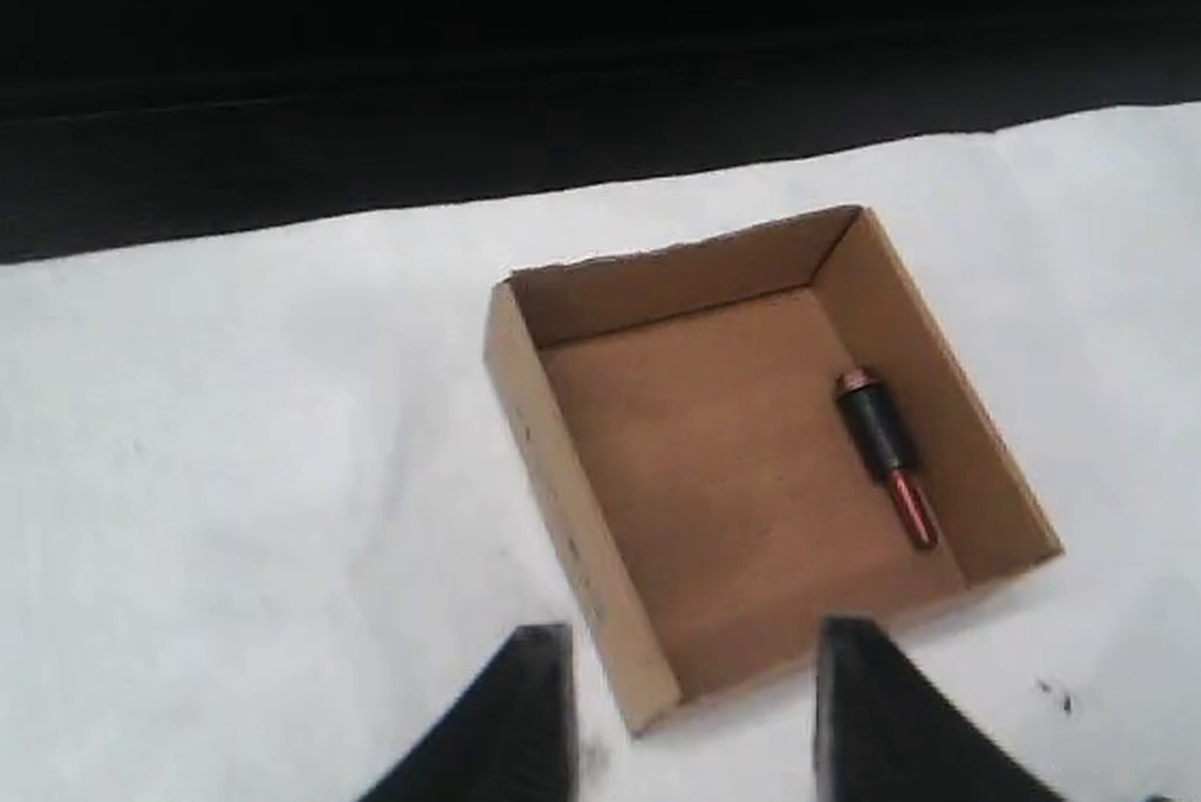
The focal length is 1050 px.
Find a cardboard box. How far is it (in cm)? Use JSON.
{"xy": [719, 518], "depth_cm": 37.9}
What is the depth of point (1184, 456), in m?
0.444
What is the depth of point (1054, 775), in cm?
36.7
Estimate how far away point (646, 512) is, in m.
0.373
